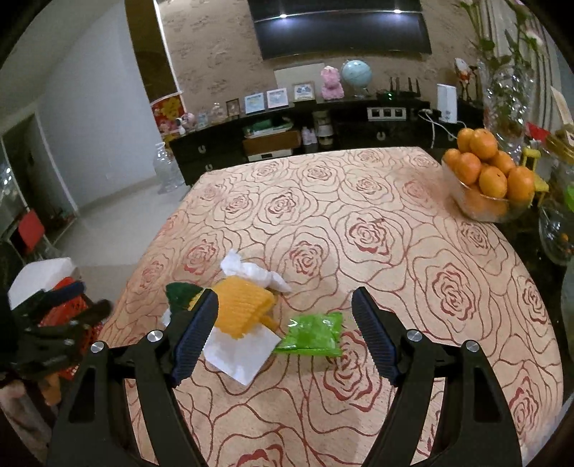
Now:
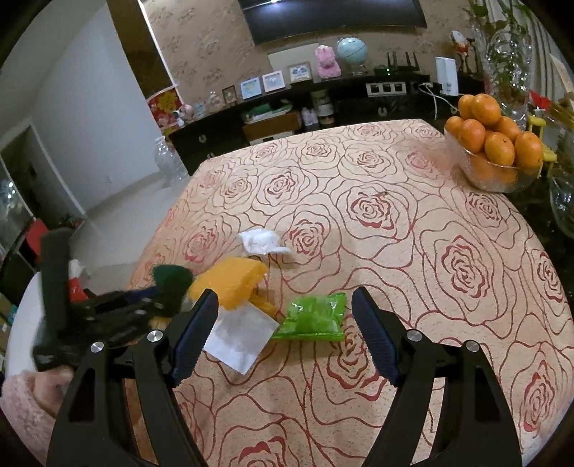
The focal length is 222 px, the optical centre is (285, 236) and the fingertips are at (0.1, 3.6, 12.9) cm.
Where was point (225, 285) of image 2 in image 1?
[227, 294]
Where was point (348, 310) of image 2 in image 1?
[344, 329]
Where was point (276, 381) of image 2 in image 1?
[274, 392]
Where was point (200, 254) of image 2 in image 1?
[200, 266]
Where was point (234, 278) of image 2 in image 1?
[236, 289]
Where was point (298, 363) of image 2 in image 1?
[296, 375]
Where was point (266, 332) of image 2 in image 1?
[267, 344]
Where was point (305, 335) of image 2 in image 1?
[304, 350]
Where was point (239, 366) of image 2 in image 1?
[239, 376]
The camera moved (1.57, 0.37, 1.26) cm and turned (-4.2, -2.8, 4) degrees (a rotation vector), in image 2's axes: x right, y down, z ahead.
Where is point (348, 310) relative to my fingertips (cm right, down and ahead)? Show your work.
Same point in image 1: (344, 329)
Lens distortion: too large to triangulate
Depth by eye ≈ 19.2 cm
Right of the camera ≈ 5.9 cm
Down from the camera ≈ 6.9 cm
From the fingertips = (right, down, depth) - fingertips = (5.9, 6.9, 19.2) - (0.1, 3.6, 12.9) = (5.8, 3.3, 6.3) cm
Between the fingers? no
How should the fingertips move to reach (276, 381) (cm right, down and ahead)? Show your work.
Same point in image 1: (274, 392)
Lens distortion: too large to triangulate
Depth by eye ≈ 16.2 cm
Right of the camera ≈ -0.8 cm
Down from the camera ≈ 12.6 cm
From the fingertips = (right, down, depth) - fingertips = (-0.8, 12.6, 16.2) - (0.1, 3.6, 12.9) = (-0.9, 9.0, 3.3) cm
Between the fingers? no
